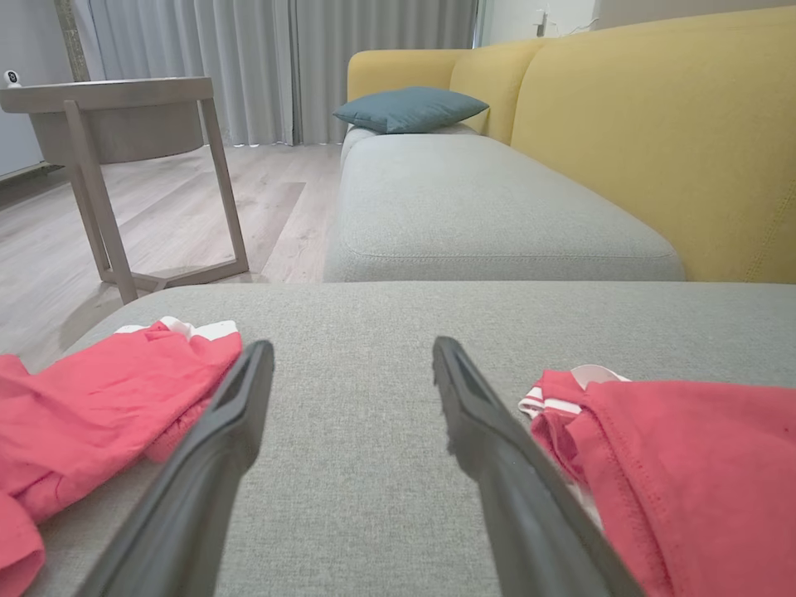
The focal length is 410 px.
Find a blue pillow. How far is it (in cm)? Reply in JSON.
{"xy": [414, 109], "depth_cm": 157.1}
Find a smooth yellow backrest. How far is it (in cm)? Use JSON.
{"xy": [706, 114], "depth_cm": 62.2}
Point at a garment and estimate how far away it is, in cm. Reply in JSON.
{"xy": [728, 469], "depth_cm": 17.3}
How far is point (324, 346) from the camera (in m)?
0.338
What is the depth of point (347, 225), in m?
0.724
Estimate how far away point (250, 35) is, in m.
3.182
